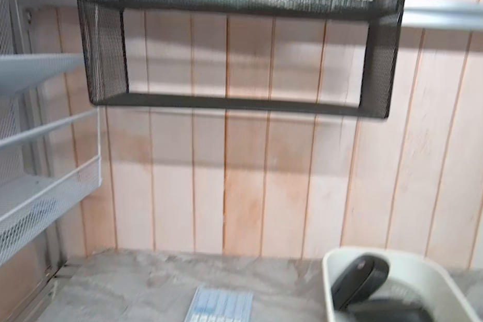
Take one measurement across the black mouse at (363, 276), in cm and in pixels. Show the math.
True size ≈ 8.9 cm
Opposite edges: (332, 305), (383, 258)
Size in pixels = √((383 - 332)² + (305 - 258)²) = 69 px
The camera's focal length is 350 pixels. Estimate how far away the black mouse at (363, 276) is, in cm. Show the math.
Distance = focal length × true size / size in pixels = 350 × 8.9 / 69 = 45.1 cm
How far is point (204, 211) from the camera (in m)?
0.589
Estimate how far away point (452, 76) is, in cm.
51.0
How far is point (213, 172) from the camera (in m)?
0.569
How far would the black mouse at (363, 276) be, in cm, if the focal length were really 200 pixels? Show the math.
Distance = focal length × true size / size in pixels = 200 × 8.9 / 69 = 25.8 cm
